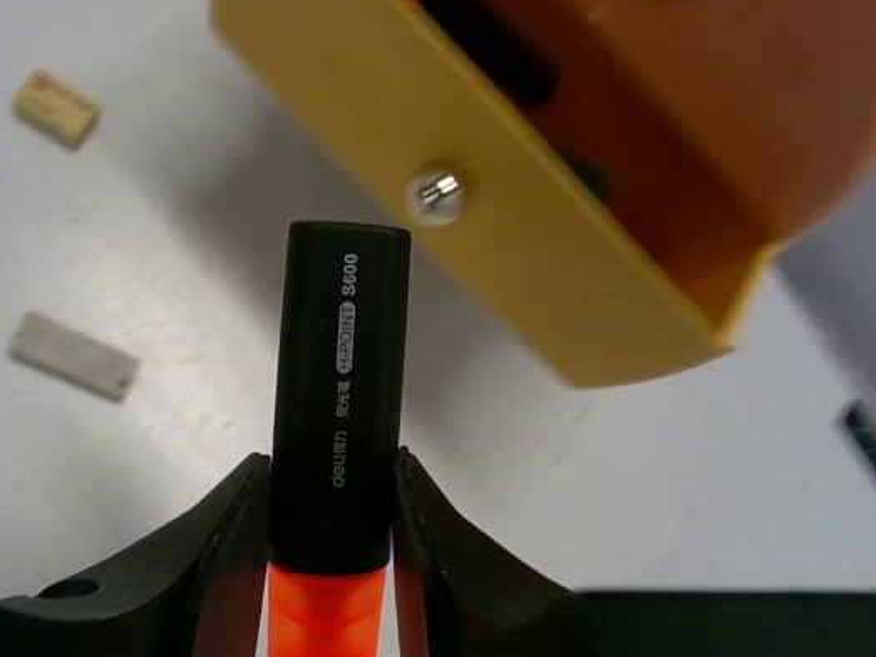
Q: Which is more close to camera, the tan eraser at pixel (46, 101) or the yellow drawer at pixel (354, 57)? Return JSON.
A: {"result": "yellow drawer"}
